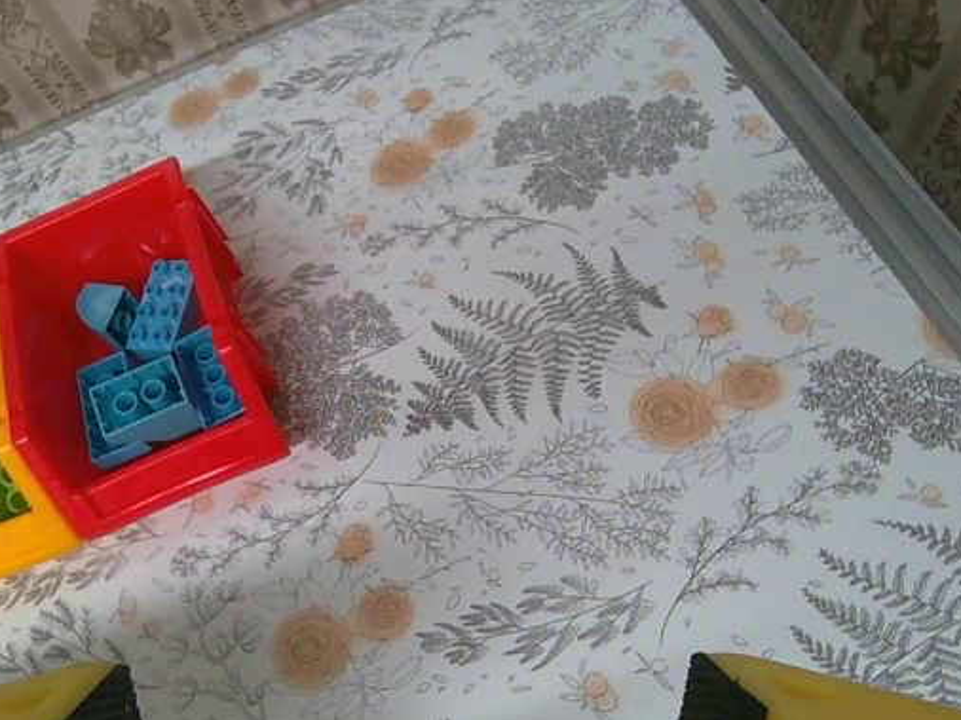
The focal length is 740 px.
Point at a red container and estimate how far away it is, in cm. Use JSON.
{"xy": [105, 238], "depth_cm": 44.1}
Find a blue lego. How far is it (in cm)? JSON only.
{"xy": [105, 306], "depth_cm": 44.3}
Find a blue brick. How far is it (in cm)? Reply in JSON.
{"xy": [143, 405], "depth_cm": 40.0}
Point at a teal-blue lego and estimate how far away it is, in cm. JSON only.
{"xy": [105, 456], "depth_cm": 40.9}
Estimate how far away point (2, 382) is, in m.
0.381
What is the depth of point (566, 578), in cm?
35.4
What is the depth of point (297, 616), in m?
0.376
